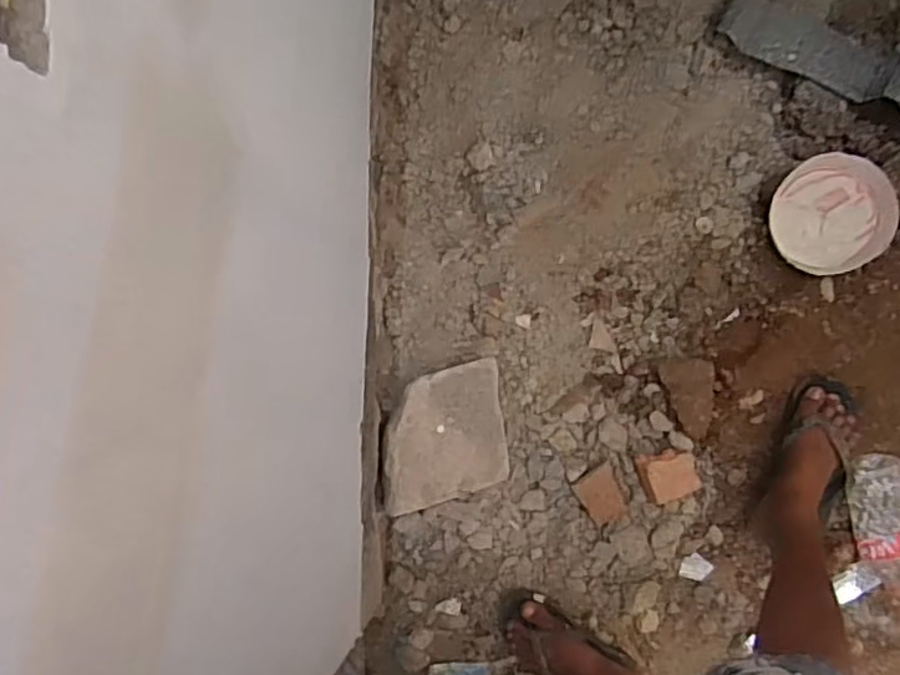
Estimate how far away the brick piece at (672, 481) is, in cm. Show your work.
Edge pixels: (641, 482), (697, 468)
Actual size ≈ 9.0 cm
Size in the image = √((697 - 641)² + (482 - 468)²) = 58 px
Focal length ≈ 740 px
Distance from the camera = focal length × actual size / size in the image = 740 × 9.0 / 58 = 114.8 cm
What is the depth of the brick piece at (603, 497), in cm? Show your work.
Edge pixels: (588, 470), (616, 521)
Actual size ≈ 9.3 cm
Size in the image = √((616 - 588)² + (521 - 470)²) = 58 px
Distance from the camera = focal length × actual size / size in the image = 740 × 9.3 / 58 = 118.7 cm
